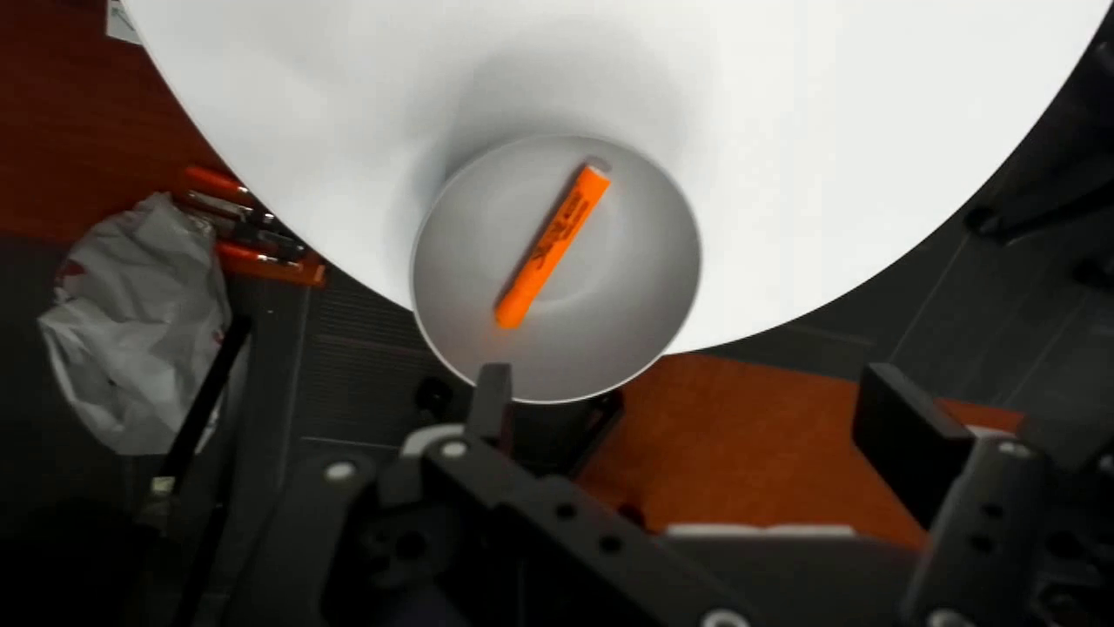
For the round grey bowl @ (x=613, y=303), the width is 171 mm.
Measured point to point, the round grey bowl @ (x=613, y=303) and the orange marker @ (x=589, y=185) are 90 mm apart.
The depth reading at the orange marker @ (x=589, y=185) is 383 mm.
